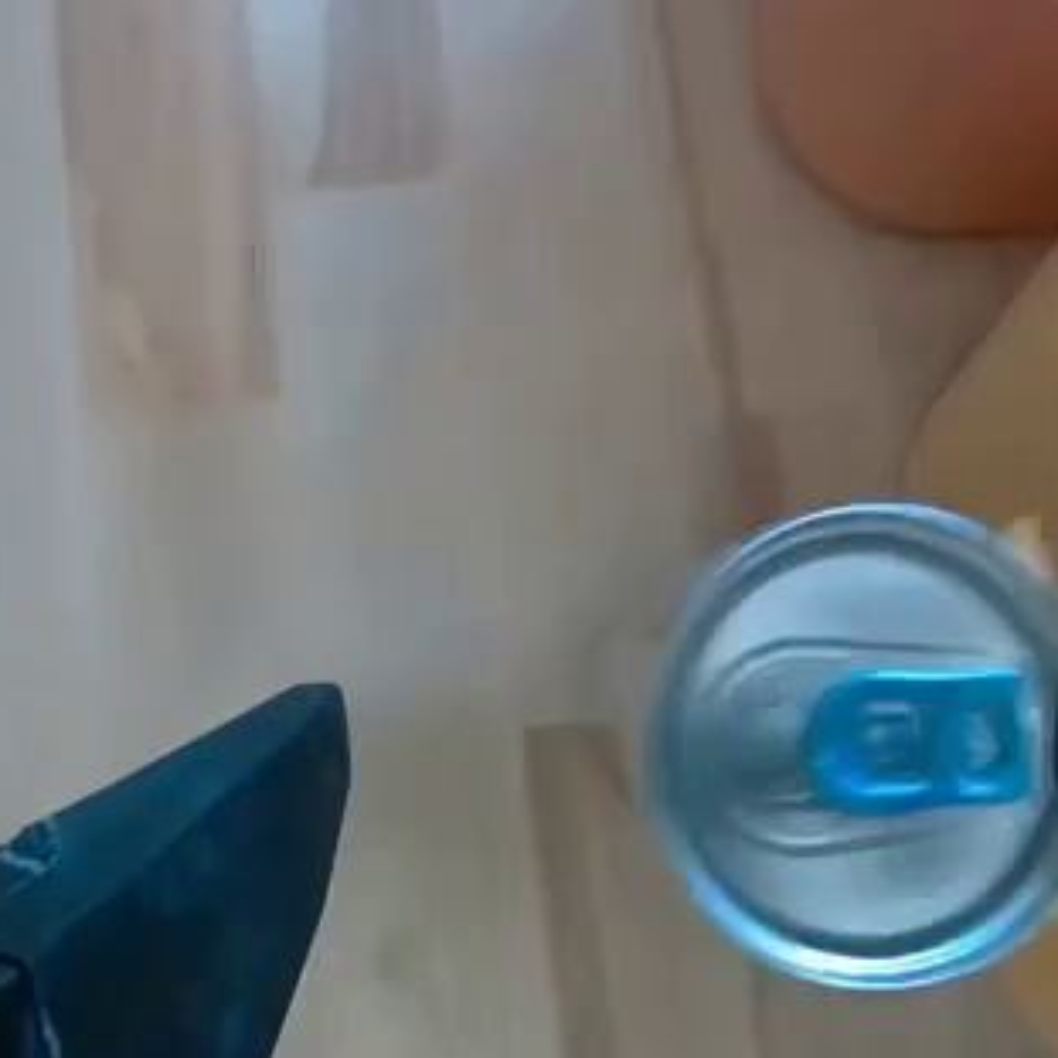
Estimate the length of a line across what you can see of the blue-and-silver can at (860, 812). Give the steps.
Physical size ~ 5.1 cm
Endpoints: (843, 983), (892, 506)
Size in pixels = sqrt((892 - 843)**2 + (983 - 506)**2) = 480 px
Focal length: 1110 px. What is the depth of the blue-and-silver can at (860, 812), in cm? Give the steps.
Distance = focal length * physical size / size in pixels = 1110 * 5.1 / 480 = 11.8 cm
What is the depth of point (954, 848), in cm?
11.7
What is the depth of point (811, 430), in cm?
25.6
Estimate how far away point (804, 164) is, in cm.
26.2
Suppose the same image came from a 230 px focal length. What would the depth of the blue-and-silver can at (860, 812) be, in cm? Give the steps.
Distance = focal length * physical size / size in pixels = 230 * 5.1 / 480 = 2.4 cm
